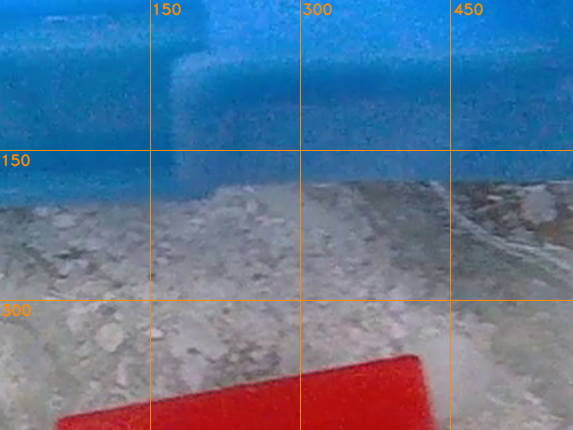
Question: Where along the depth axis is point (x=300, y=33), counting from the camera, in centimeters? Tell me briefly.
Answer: Around 6.3 centimeters.

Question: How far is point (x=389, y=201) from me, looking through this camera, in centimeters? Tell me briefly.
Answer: Maybe 11.8 centimeters.

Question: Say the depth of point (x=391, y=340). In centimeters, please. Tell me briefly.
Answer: Approximately 11.2 centimeters.

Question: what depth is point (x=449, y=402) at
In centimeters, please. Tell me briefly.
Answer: Looks like 11.0 centimeters.

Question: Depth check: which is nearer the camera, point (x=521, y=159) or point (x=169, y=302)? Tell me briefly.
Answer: Point (x=521, y=159) is nearer.

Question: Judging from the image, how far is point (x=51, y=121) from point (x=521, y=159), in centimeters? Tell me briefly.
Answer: Roughly 4.7 centimeters.

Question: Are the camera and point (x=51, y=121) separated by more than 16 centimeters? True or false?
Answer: False

